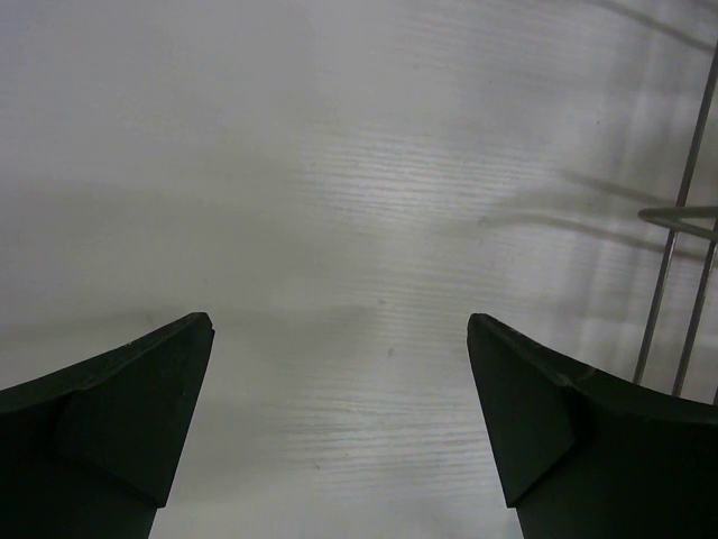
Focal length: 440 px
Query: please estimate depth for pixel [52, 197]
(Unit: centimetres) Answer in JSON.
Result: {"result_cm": 15.9}
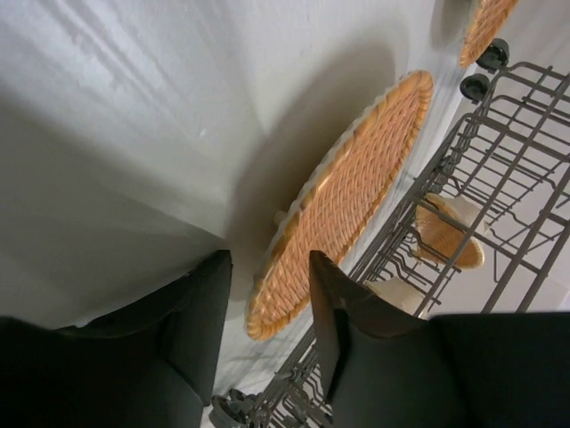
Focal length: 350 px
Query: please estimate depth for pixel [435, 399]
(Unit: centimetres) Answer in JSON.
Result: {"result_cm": 3.6}
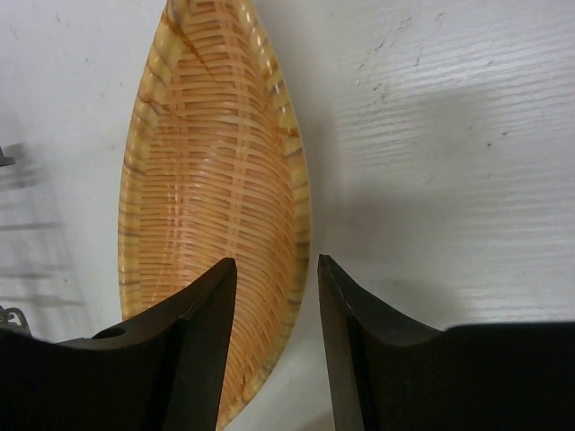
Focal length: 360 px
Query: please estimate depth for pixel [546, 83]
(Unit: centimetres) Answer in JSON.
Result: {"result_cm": 12.8}
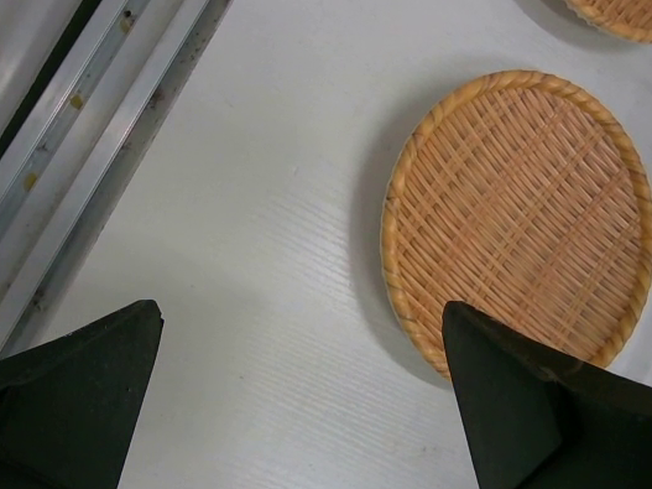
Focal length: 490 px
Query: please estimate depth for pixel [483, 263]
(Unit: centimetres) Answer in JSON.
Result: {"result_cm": 25.6}
